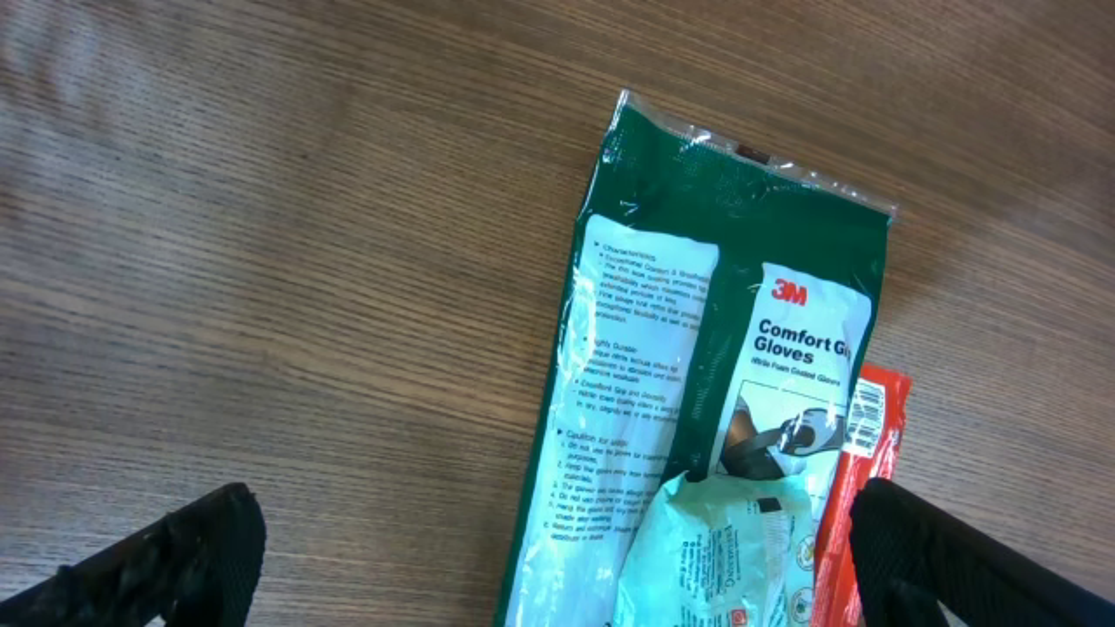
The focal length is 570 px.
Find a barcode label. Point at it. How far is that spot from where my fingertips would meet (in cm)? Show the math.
Where the fingertips would meet: pixel (555, 515), depth ≈ 9.5 cm
Barcode label: pixel (868, 397), depth ≈ 23.8 cm
Ahead = object depth - fingertip depth = 23.8 - 9.5 = 14.3 cm
Right of the fingertips ≈ 13.1 cm
Down from the fingertips ≈ 0.1 cm
Total distance = √(ahead² + right² + down²) = √(14.3² + 13.1² + 0.1²) = 19.4 cm
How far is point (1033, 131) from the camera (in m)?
0.270
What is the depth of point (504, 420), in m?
0.206
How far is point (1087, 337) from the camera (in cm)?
28.3
